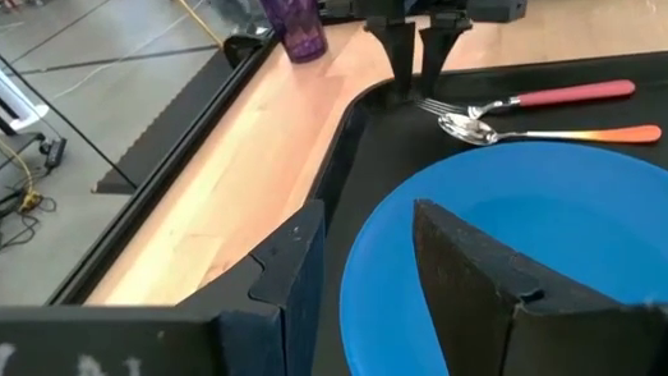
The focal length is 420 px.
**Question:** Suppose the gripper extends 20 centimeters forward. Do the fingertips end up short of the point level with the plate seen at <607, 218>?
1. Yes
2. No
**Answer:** 2

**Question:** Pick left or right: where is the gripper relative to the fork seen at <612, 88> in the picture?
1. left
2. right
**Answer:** 1

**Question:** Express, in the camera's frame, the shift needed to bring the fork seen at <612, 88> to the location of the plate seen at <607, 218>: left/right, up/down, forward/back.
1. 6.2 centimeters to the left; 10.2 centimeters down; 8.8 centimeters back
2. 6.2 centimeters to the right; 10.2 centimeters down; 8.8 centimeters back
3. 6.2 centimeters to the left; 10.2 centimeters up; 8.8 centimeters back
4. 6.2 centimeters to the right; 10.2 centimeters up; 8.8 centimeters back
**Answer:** 1

